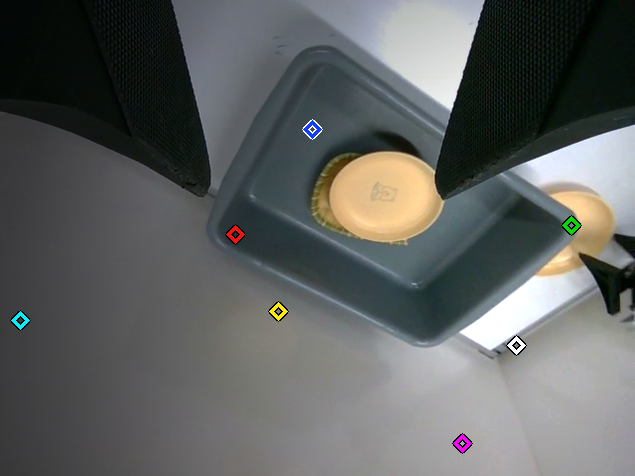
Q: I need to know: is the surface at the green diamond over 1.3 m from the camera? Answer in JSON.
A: {"result": false}
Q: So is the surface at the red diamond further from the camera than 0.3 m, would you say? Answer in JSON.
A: {"result": true}
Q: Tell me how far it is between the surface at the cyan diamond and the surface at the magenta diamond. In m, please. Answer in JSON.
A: {"result_m": 0.743}
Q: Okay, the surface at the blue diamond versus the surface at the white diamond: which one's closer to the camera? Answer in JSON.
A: {"result": "surface at the blue diamond"}
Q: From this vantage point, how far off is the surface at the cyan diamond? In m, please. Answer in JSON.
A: {"result_m": 0.445}
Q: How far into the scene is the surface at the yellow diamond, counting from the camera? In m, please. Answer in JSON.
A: {"result_m": 0.689}
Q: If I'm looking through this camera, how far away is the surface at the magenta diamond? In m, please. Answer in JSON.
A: {"result_m": 0.726}
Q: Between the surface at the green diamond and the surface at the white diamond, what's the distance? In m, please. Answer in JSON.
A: {"result_m": 0.513}
